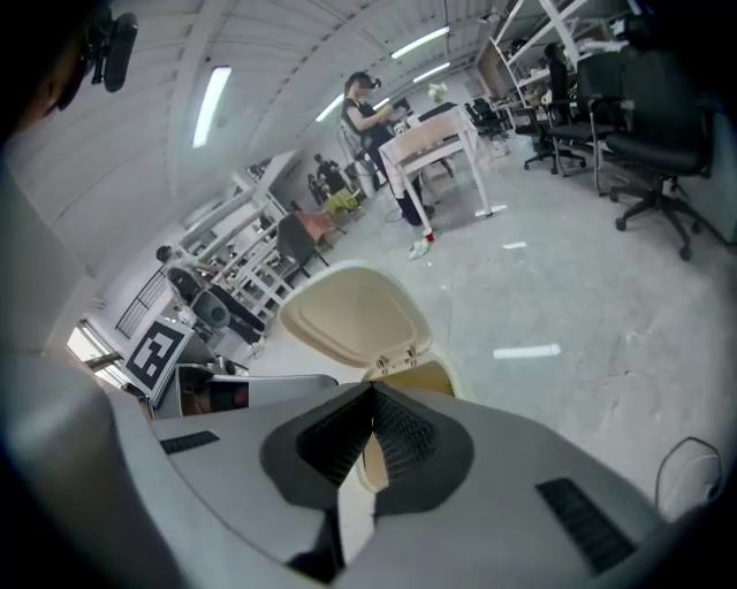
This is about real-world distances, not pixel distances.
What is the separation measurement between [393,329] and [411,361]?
0.091m

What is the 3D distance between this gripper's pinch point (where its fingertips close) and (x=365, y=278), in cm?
10.5

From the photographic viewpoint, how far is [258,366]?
156.9cm

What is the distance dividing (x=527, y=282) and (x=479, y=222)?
0.671 metres

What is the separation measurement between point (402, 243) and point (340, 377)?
122.1cm

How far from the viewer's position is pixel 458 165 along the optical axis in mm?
2433

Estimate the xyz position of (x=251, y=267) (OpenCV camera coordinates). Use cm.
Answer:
(-125.2, -30.4, 157.1)

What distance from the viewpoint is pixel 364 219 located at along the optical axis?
3.123 metres

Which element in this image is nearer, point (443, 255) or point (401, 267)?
point (443, 255)

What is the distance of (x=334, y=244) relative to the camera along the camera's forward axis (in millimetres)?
3050

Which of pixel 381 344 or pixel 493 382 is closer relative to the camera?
pixel 381 344

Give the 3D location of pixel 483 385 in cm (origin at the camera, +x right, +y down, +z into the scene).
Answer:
(37.2, 30.3, 50.0)

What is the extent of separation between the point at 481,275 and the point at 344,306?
83.4cm

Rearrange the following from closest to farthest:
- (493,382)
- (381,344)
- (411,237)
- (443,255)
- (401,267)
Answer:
(381,344), (493,382), (443,255), (401,267), (411,237)

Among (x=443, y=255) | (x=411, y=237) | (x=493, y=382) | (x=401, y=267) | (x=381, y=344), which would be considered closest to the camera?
(x=381, y=344)

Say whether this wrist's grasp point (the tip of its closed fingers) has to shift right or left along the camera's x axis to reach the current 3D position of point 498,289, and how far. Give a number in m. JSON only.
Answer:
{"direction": "right", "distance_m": 0.573}

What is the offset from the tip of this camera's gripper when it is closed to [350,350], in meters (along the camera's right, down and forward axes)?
(-0.034, 0.042, 0.196)

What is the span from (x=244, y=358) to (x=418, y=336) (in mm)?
2551

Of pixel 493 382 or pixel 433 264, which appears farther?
pixel 433 264

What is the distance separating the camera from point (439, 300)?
862 millimetres

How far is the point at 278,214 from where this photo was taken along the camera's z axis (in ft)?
10.933

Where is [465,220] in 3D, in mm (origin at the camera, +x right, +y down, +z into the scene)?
(722, -602, 1212)

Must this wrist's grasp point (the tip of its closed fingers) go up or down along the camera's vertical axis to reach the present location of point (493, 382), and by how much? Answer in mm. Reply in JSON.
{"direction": "down", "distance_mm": 236}

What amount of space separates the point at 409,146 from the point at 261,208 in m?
3.311

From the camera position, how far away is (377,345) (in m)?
0.296

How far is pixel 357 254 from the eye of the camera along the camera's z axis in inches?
78.32

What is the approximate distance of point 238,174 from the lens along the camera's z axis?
2.713 m
